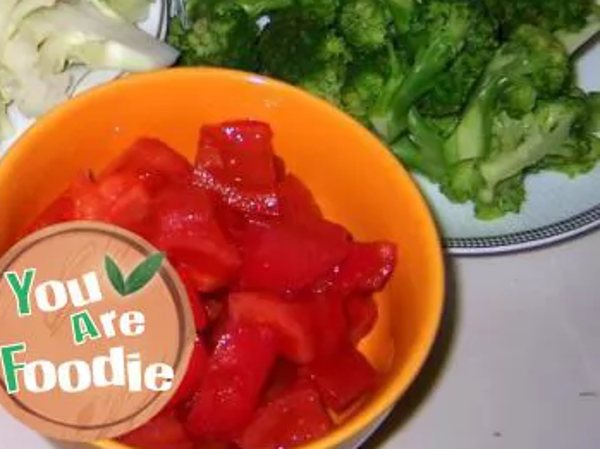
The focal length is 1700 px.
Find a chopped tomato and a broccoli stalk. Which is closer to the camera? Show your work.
Chopped tomato: pixel (232, 381), depth ≈ 39.5 cm
Broccoli stalk: pixel (501, 78), depth ≈ 47.6 cm
Compare the depths: 39.5 < 47.6
Closer: chopped tomato
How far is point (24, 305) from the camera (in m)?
0.402
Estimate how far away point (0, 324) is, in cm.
40.0
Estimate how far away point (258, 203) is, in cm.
42.7
